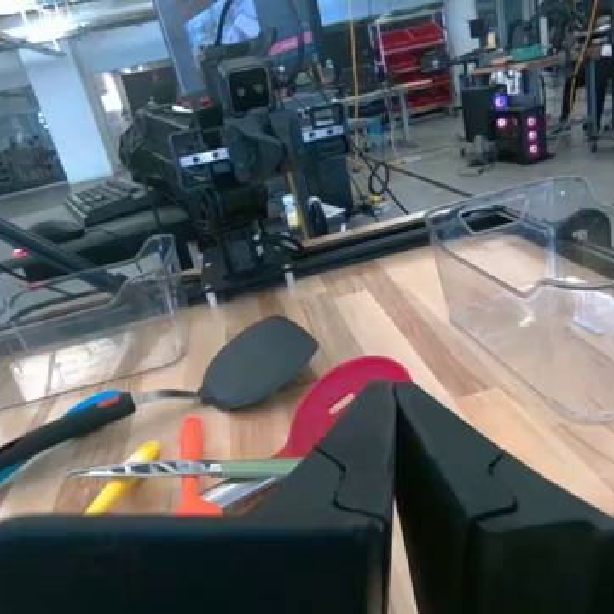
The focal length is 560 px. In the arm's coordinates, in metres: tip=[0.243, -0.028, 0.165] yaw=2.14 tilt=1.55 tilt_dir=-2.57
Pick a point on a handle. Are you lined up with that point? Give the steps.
Handle: pixel (113, 406)
Where the gripper would land, going straight down: below the picture
Error right in the picture ≈ -0.234 m
Error up in the picture ≈ 0.305 m
Picture right, in the arm's axes = (cos(yaw), sin(yaw)) = (cos(2.14), sin(2.14)) = (-0.539, 0.842)
Picture up, in the arm's axes = (-sin(yaw), cos(yaw)) = (-0.842, -0.539)
Move = error right × picture right + error up × picture up = -0.234 × (-0.539, 0.842) + 0.305 × (-0.842, -0.539) = (-0.131, -0.361) m
Target = tip + move = (0.243, -0.028) + (-0.131, -0.361) = (0.112, -0.389) m
Length of the move = √((-0.131)² + (-0.361)²) = 0.384 m
Lined up (within 0.02 m)? 0.384 ≥ 0.02, so no
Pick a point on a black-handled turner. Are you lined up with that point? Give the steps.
Black-handled turner: pixel (265, 355)
Where the gripper would land, going straight down: below the picture
Error right in the picture ≈ -0.111 m
Error up in the picture ≈ 0.363 m
Picture right, in the arm's axes = (cos(yaw), sin(yaw)) = (cos(2.14), sin(2.14)) = (-0.539, 0.842)
Picture up, in the arm's axes = (-sin(yaw), cos(yaw)) = (-0.842, -0.539)
Move = error right × picture right + error up × picture up = -0.111 × (-0.539, 0.842) + 0.363 × (-0.842, -0.539) = (-0.246, -0.289) m
Target = tip + move = (0.243, -0.028) + (-0.246, -0.289) = (-0.003, -0.317) m
Length of the move = √((-0.246)² + (-0.289)²) = 0.380 m
Lined up (within 0.02 m)? 0.380 ≥ 0.02, so no
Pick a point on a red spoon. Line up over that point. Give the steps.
Red spoon: pixel (318, 398)
Where the gripper would land, going straight down: below the picture
Error right in the picture ≈ -0.055 m
Error up in the picture ≈ 0.255 m
Picture right, in the arm's axes = (cos(yaw), sin(yaw)) = (cos(2.14), sin(2.14)) = (-0.539, 0.842)
Picture up, in the arm's axes = (-sin(yaw), cos(yaw)) = (-0.842, -0.539)
Move = error right × picture right + error up × picture up = -0.055 × (-0.539, 0.842) + 0.255 × (-0.842, -0.539) = (-0.185, -0.184) m
Target = tip + move = (0.243, -0.028) + (-0.185, -0.184) = (0.058, -0.212) m
Length of the move = √((-0.185)² + (-0.184)²) = 0.261 m
Lined up already (within 0.02 m)? 0.261 ≥ 0.02, so no
